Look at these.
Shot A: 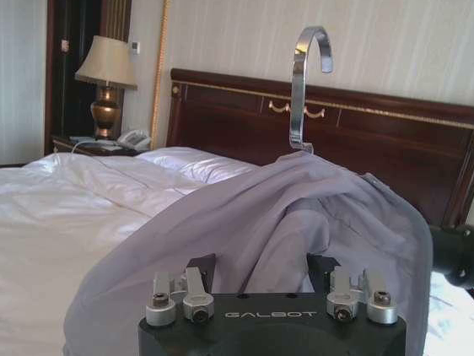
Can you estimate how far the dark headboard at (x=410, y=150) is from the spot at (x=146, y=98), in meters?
1.95 m
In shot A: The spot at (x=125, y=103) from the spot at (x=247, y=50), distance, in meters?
1.21 m
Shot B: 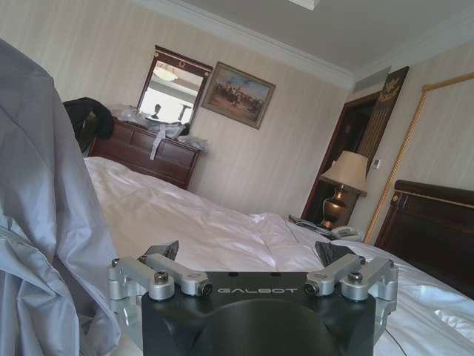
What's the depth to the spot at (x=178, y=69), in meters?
3.66 m
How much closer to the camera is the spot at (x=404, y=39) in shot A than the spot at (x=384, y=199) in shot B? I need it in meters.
0.72 m
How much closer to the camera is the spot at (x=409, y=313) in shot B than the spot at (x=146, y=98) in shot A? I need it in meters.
1.88 m
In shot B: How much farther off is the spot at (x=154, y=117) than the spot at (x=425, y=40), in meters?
1.09 m
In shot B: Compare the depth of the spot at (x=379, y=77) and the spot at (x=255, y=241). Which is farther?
the spot at (x=379, y=77)
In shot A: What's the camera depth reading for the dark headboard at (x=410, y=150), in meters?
1.64 m
